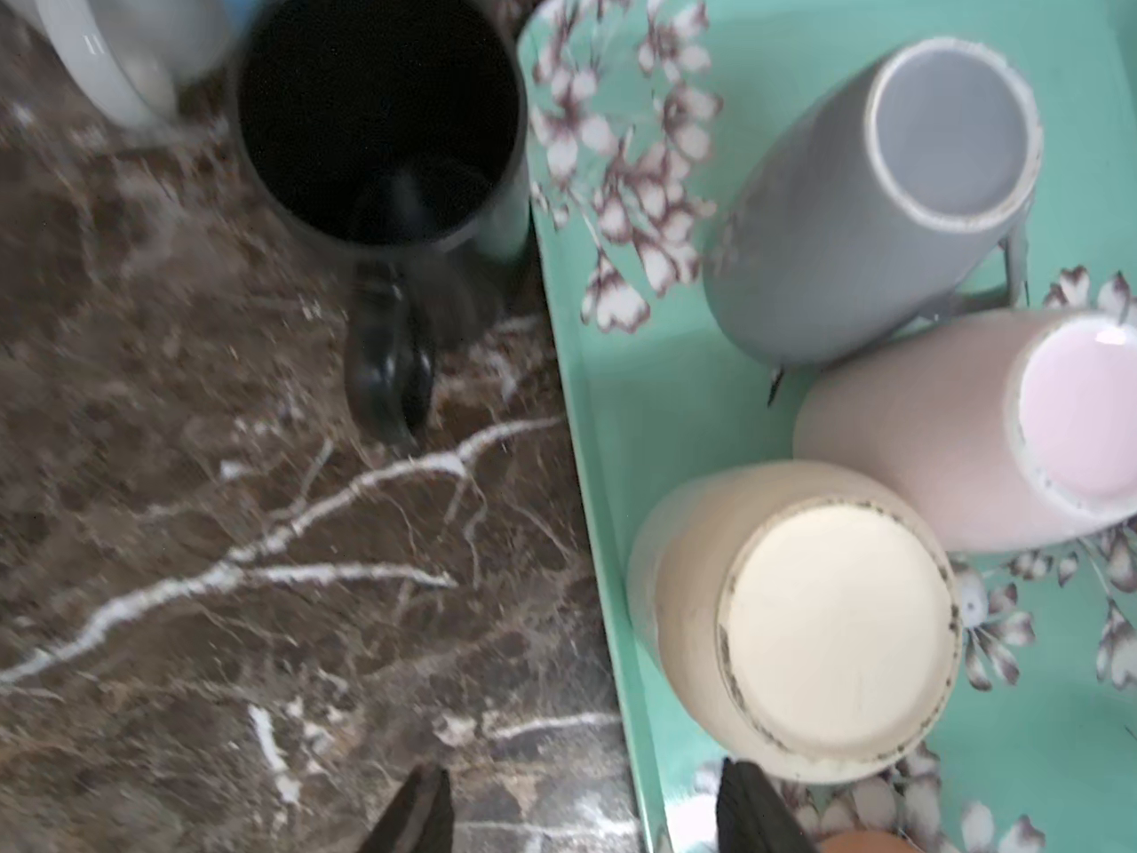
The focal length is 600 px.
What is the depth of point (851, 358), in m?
0.241
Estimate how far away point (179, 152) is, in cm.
24.9
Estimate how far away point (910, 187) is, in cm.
16.0
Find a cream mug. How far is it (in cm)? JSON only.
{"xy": [830, 617], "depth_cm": 15.9}
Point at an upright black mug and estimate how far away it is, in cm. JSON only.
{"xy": [376, 100], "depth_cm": 21.5}
